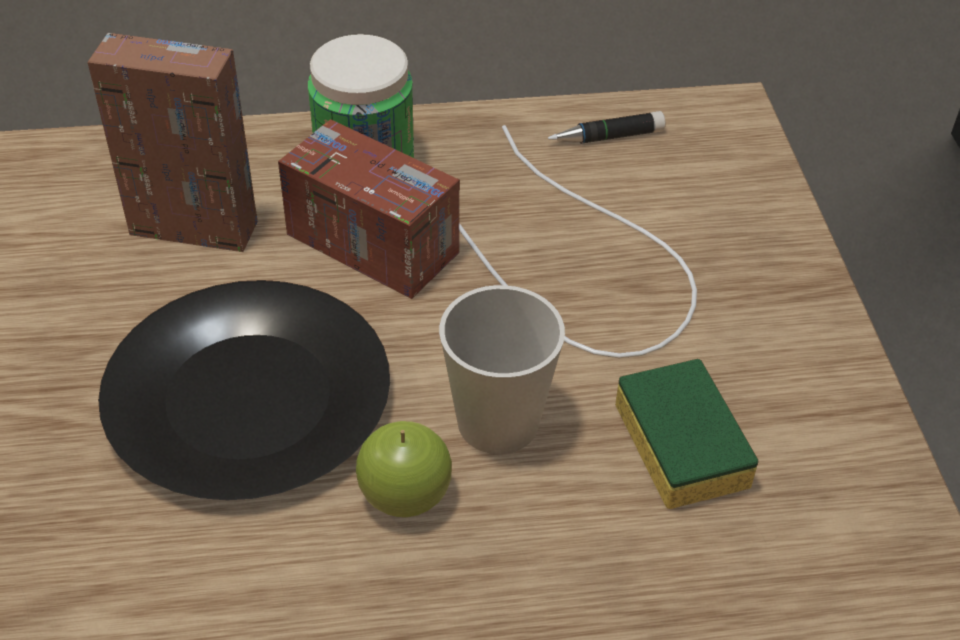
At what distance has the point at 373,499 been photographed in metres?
0.809

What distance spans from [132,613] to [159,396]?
0.544ft

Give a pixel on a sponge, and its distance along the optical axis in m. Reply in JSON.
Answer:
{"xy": [685, 433], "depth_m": 0.848}

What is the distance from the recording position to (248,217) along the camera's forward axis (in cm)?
99.9

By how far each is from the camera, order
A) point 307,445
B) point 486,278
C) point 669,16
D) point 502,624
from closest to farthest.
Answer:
point 502,624
point 307,445
point 486,278
point 669,16

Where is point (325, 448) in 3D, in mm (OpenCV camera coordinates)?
(-102, 85, 856)

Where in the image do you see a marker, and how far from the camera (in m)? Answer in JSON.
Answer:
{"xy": [613, 128], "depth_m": 1.091}

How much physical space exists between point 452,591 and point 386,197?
29.3 cm

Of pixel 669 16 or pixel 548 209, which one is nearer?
pixel 548 209

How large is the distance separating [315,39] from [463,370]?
6.604 feet

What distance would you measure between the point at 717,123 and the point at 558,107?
13.8 centimetres

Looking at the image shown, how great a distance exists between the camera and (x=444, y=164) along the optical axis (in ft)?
3.533

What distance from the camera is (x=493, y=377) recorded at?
0.797m

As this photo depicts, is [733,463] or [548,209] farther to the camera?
[548,209]

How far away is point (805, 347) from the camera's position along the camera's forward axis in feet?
3.092

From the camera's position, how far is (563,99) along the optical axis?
1.140 metres

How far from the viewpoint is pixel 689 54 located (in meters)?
2.680

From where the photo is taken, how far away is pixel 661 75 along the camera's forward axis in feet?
8.623

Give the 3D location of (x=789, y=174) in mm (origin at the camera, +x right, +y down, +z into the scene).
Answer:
(256, -120, 1076)
